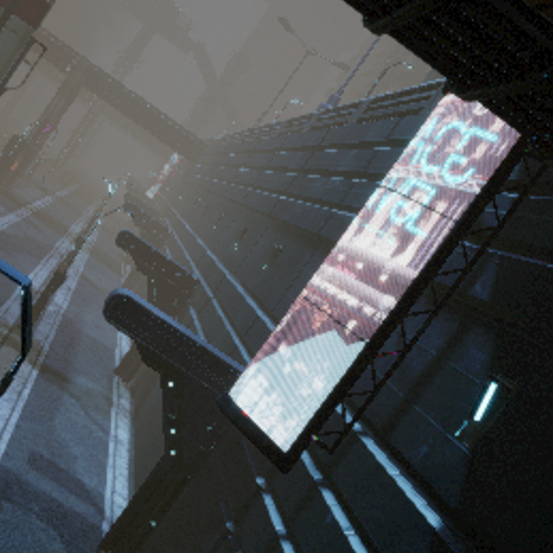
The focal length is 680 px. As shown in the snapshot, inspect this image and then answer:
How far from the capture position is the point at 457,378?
375 inches

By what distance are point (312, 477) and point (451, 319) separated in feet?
10.1

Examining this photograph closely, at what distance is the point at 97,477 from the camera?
17.4 metres

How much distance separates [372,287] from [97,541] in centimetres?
805

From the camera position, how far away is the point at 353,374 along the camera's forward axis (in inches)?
415

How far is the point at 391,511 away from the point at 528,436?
182cm

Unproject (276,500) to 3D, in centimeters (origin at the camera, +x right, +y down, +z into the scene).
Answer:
(-9, 361, 1147)

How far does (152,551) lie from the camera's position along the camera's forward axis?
14576 mm

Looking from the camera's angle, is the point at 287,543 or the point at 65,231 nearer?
the point at 287,543

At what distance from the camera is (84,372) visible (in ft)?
78.3

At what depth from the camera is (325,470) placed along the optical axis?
34.5ft

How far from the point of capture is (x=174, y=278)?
84.8 feet

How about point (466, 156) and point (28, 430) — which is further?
point (28, 430)

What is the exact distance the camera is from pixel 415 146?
631 inches

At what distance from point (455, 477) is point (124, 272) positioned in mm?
44096

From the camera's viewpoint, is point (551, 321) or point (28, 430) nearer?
point (551, 321)

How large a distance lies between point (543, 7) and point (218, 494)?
32.2 ft

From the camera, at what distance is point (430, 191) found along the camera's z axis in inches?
524

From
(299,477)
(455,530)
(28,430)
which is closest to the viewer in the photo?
(455,530)

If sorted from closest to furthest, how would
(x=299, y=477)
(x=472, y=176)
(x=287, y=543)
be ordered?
(x=287, y=543) < (x=299, y=477) < (x=472, y=176)

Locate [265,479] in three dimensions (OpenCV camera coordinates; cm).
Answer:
(-28, 347, 1213)

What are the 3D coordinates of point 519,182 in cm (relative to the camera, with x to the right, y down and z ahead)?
(346, -142, 1086)

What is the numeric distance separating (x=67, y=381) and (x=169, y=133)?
40.2 meters
